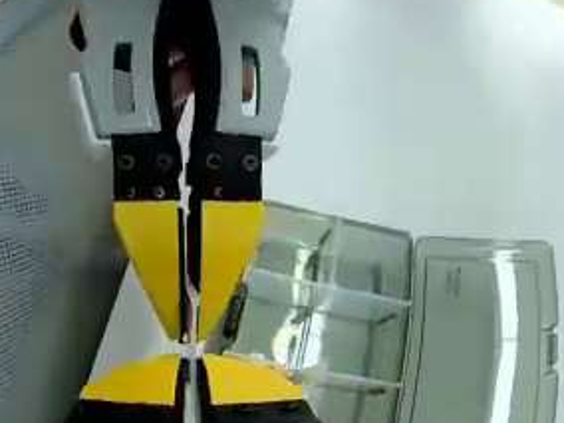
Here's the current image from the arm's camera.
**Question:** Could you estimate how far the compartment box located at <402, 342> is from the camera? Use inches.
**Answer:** The depth of the compartment box located at <402, 342> is 10.3 inches.

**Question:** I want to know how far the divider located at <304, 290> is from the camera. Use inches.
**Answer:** Looking through the camera, the divider located at <304, 290> is about 10.7 inches away.

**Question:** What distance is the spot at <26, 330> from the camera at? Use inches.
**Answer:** The camera's distance to the spot at <26, 330> comes out to 9.3 inches.

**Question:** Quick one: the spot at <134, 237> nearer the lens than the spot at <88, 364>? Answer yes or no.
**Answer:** Yes

